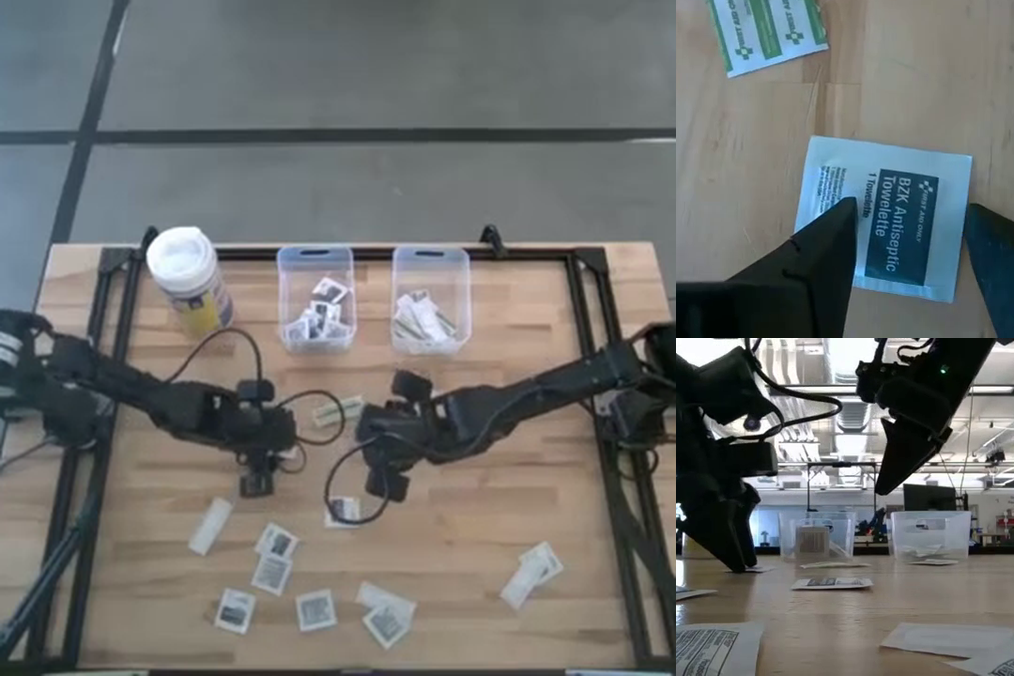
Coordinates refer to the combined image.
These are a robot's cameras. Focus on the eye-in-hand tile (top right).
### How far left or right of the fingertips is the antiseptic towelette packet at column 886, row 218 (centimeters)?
left: 1

